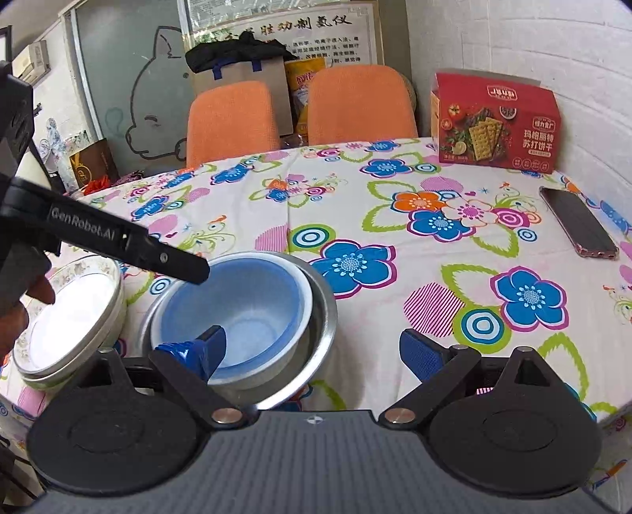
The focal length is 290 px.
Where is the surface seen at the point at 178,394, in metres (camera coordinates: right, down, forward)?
(-0.035, 0.034, 0.062)

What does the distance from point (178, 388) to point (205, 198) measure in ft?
1.43

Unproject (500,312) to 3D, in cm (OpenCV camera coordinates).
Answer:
(15.3, 4.5, 20.8)

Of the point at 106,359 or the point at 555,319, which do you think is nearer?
the point at 106,359

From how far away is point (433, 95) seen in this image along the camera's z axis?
17.71 inches

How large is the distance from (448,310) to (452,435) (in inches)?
7.57

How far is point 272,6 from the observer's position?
1002 millimetres

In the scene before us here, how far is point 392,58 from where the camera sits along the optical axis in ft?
3.82

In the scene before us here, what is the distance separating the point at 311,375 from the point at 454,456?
10.1 centimetres

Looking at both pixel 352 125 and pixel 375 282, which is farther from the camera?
pixel 352 125

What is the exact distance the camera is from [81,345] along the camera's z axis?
7.27 inches

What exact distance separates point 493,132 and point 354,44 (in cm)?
110.1

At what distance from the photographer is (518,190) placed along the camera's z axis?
0.36 m

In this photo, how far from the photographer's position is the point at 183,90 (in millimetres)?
1296

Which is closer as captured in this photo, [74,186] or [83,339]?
[83,339]

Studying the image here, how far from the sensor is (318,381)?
7.49 inches

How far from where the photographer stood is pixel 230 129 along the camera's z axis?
939 millimetres

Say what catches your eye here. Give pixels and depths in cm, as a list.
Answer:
- white patterned ceramic plates (75,316): 25.6 cm
- brushed grey metal bowl (316,336): 15.7 cm
- red cardboard cracker box (498,123): 37.5 cm
